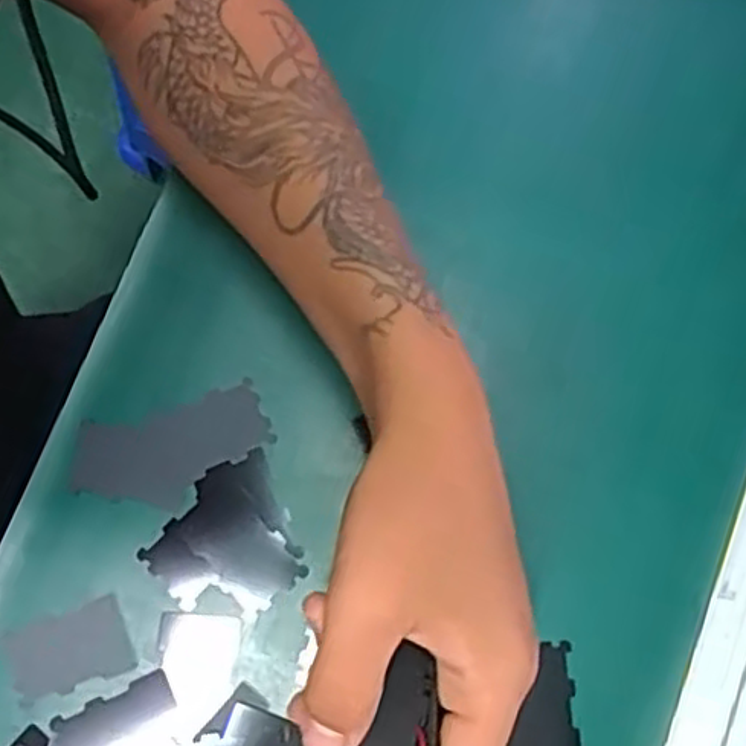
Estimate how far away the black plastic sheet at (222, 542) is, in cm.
40.4
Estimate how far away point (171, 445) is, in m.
0.41
